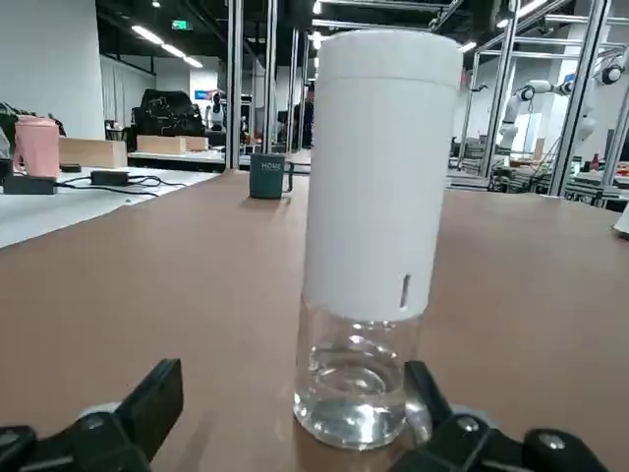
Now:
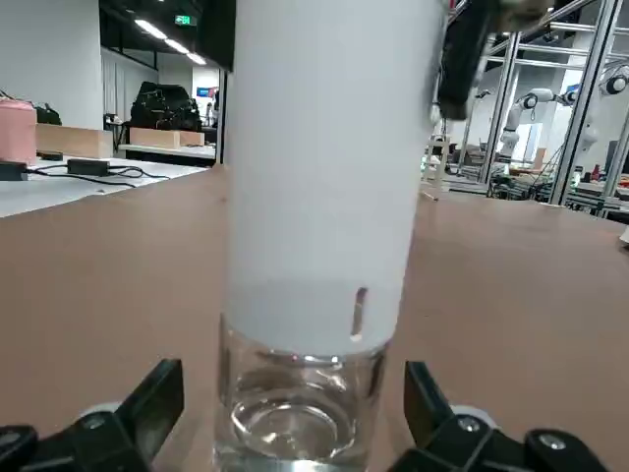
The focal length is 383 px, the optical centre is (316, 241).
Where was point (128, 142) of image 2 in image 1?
[135, 149]
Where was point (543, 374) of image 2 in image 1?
[539, 345]
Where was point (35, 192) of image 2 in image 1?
[69, 205]
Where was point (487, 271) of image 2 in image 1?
[491, 263]
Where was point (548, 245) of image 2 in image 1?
[547, 236]
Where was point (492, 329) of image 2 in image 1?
[497, 312]
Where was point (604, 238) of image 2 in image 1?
[601, 227]
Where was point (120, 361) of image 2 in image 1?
[199, 345]
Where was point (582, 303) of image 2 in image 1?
[575, 287]
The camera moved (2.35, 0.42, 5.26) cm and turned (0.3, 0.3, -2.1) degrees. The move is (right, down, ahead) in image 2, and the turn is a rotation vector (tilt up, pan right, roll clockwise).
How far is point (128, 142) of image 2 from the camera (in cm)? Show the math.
In image 1: (135, 149)
Lens distortion: small
Corrected for the turn = (135, 149) rotated by (-0.3, -0.3, 2.1) degrees = (136, 144)
Shift in x = 136 - 128 = 8 px, too small to triangulate
Depth: about 212.4 cm
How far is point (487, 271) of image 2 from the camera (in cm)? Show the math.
In image 1: (491, 263)
Lens distortion: small
Corrected for the turn = (491, 263) rotated by (-0.3, -0.3, 2.1) degrees = (488, 271)
Shift in x = 488 - 487 = 1 px, too small to triangulate
Depth: about 45.4 cm
